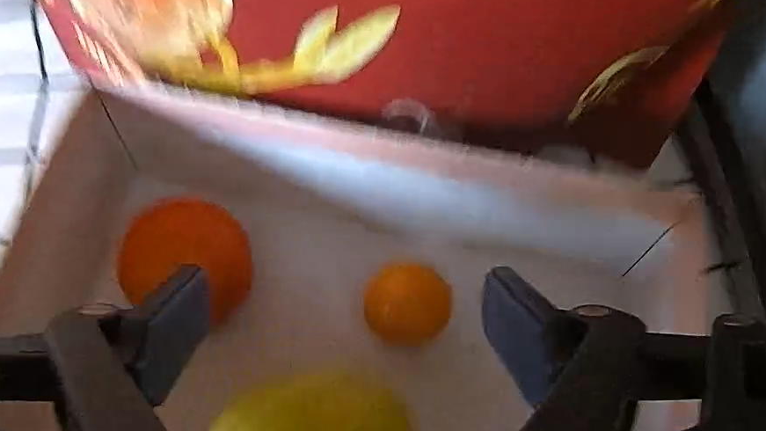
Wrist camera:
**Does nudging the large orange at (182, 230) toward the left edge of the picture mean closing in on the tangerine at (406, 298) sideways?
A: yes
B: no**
B

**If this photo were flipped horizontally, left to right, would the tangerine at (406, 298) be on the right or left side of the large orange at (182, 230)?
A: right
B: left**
B

